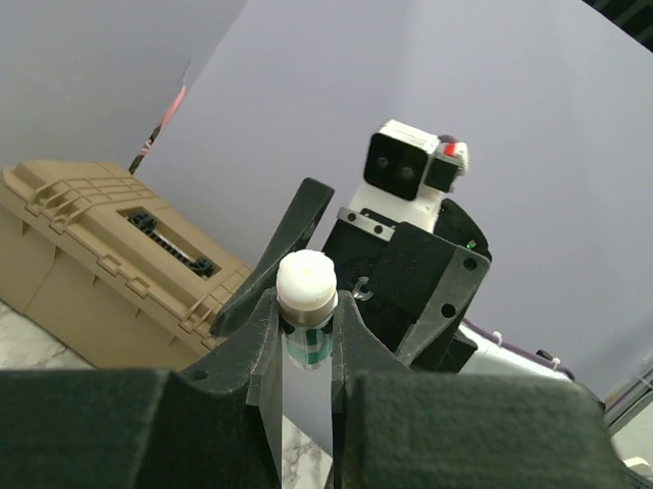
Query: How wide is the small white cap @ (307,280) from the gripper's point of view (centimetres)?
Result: 1.7
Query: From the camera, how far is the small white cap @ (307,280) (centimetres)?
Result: 11.3
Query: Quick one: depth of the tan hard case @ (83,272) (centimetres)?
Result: 56.2
